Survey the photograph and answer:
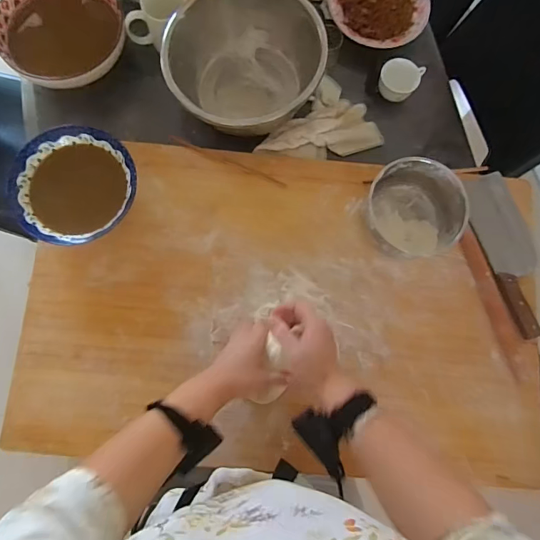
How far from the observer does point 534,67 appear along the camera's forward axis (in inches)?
31.47

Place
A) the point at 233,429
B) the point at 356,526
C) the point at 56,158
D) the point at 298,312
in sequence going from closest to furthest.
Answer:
the point at 356,526, the point at 298,312, the point at 233,429, the point at 56,158

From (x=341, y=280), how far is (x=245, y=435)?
0.987 ft

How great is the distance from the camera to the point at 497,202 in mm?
701

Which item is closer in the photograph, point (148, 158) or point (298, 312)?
point (298, 312)

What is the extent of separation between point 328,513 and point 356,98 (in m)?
0.71

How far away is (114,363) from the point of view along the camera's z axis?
0.64 meters

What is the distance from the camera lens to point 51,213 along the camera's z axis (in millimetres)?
928

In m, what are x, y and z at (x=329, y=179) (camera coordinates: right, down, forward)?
(0.104, -0.158, 0.697)

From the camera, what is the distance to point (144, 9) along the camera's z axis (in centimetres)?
67.9

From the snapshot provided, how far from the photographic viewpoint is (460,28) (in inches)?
36.03

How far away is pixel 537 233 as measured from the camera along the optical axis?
130.0cm

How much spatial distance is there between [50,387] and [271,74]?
66.8cm

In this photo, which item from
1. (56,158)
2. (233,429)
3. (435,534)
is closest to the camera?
(435,534)

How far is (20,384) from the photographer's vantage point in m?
0.61

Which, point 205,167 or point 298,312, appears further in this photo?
point 205,167

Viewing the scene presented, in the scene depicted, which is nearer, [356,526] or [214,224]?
[356,526]

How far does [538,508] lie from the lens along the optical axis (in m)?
1.38

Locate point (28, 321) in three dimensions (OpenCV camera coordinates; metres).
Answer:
(-0.386, 0.082, 0.629)

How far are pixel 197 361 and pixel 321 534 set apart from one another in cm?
36.3

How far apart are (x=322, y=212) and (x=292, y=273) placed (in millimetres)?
117

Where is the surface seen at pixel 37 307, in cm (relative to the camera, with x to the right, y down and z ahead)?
(-37.0, 5.9, 62.8)

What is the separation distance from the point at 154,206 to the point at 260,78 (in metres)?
0.32
